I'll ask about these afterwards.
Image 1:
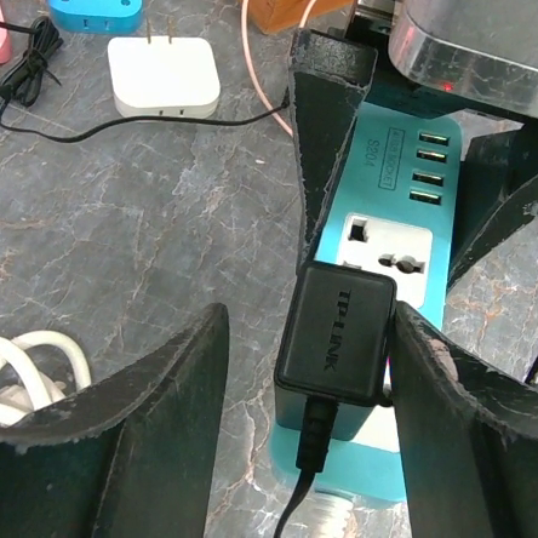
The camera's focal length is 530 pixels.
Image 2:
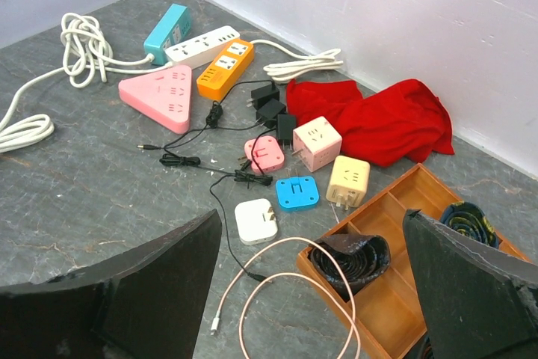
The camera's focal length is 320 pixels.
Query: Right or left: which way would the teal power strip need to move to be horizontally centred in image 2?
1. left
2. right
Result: 2
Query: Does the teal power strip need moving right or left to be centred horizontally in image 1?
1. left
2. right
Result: 1
